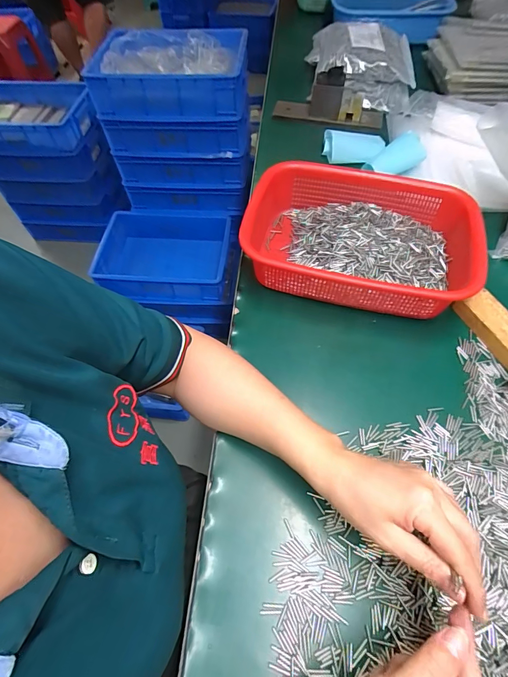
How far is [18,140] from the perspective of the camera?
122.2cm

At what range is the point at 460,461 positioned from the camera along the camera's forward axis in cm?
36.5

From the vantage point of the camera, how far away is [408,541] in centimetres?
25.5

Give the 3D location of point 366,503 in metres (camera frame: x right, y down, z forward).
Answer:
(0.082, 0.121, 0.264)

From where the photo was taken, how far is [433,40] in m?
0.788

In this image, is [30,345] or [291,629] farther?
[291,629]

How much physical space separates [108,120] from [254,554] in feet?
3.647

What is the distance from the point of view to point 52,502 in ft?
0.624

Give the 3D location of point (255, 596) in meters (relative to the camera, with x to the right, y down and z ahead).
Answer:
(0.002, 0.220, 0.309)

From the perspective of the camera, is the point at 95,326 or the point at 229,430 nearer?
the point at 95,326

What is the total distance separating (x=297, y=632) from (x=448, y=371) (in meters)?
0.306

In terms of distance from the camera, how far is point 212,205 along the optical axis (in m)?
1.207

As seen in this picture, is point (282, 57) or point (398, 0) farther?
point (282, 57)

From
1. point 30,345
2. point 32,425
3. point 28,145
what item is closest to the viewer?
point 32,425

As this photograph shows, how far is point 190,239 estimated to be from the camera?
1.298 metres

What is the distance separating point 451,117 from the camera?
0.644m

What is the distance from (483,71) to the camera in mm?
698

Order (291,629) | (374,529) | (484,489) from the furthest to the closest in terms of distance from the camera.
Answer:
(484,489)
(291,629)
(374,529)

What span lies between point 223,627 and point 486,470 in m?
0.284

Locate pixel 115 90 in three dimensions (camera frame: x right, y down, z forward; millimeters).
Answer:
(-357, -640, 936)

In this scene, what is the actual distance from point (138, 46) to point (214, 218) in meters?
0.513

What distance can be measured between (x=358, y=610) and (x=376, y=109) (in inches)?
32.32

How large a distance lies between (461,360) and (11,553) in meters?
0.451
